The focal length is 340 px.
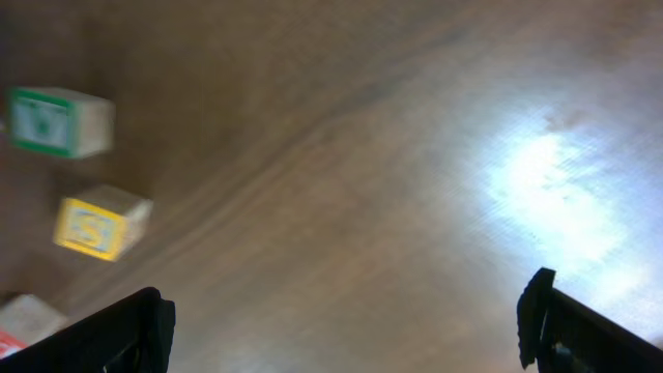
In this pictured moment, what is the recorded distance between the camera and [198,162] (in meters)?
0.208

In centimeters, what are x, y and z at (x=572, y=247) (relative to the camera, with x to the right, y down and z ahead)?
(17.6, 4.4, 24.1)

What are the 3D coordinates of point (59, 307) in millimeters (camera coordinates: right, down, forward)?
(-189, 85, 233)

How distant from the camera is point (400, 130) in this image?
0.686 ft

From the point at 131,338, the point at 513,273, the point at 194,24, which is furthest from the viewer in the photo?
the point at 513,273

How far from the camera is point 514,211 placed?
23.0cm

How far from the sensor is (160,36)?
7.36 inches

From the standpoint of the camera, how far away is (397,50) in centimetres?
19.5

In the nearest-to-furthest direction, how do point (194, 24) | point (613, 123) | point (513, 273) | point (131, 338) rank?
point (131, 338) < point (194, 24) < point (613, 123) < point (513, 273)

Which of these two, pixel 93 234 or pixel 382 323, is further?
pixel 382 323

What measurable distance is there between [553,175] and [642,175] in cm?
6.3

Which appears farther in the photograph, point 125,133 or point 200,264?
point 200,264

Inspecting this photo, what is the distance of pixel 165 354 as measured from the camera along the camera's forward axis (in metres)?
0.090

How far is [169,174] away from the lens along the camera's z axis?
0.210 metres

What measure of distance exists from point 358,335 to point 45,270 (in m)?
0.223

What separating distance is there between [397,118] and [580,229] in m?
0.158

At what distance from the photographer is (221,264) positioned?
0.230 metres

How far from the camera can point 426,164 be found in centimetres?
21.6

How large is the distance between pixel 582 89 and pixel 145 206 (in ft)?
0.934

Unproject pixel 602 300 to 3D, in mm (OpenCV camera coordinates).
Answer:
(211, 89, 256)

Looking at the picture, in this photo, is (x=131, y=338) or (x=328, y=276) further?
(x=328, y=276)

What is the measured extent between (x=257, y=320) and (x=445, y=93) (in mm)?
202

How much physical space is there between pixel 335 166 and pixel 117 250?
0.137 meters
